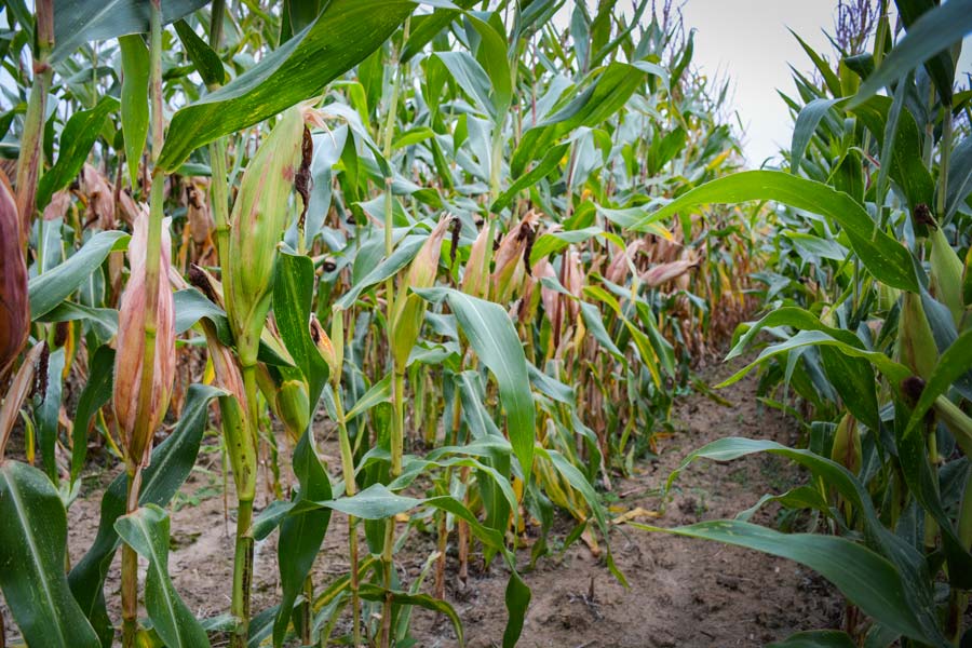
Q: Let me check the distance from the corn husk at 260,229 to the point at 28,522. Round it.
A: Approximately 37 centimeters
Q: Say the depth of the green corn leaf at 813,201. Round it.
A: Approximately 81 centimeters
Q: Depth estimate for the red-tinged husk at 137,345, please. Round it.
A: Approximately 71 centimeters
Q: depth of the corn husk at 260,229
Round it.
A: Approximately 80 centimeters
